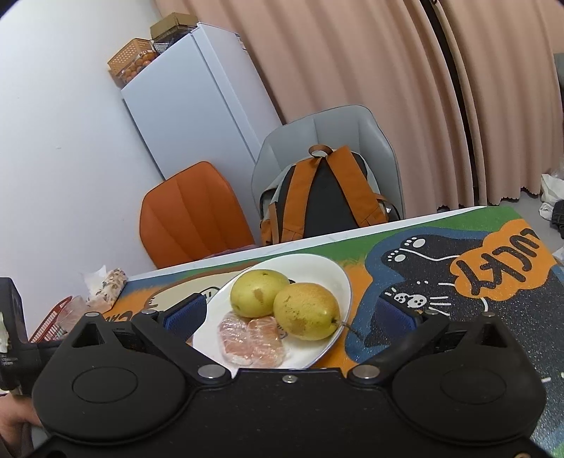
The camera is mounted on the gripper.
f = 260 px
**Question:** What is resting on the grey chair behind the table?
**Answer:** A backpack

**Question:** What is the depth value of the orange chair @ 190,211?
**Answer:** Seen from the camera, the orange chair @ 190,211 lies at a depth of 1.103 m.

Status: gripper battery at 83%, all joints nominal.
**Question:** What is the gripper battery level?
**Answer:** The gripper battery is at 83%.

**Question:** How far does the white fridge @ 197,102 sit from the orange-black backpack @ 324,197?
**Answer:** As the crow flies, the orange-black backpack @ 324,197 to the white fridge @ 197,102 is 0.719 m.

**Question:** What's the range from the camera to the white fridge @ 197,102?
**Answer:** The distance from the camera to the white fridge @ 197,102 is 0.963 m.

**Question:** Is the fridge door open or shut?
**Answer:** Shut

**Question:** Where along the depth axis is the point @ 106,285, counting from the camera?
**Answer:** The camera is separated from the point @ 106,285 by 0.589 m.

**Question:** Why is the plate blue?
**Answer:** It isn't; the plate is white.

